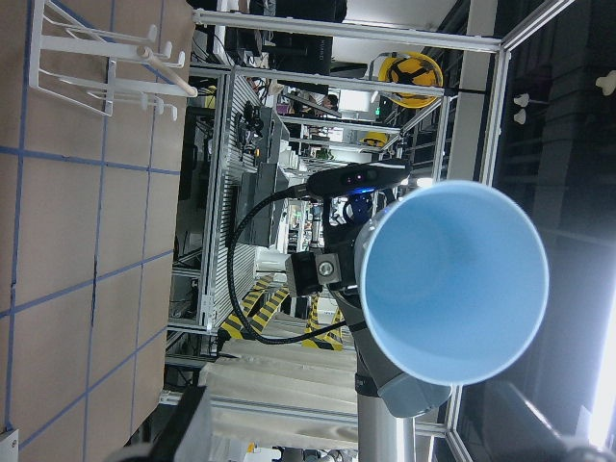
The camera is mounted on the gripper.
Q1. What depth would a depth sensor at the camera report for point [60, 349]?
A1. 817 mm

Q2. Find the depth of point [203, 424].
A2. 136 mm

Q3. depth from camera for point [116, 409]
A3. 1096 mm

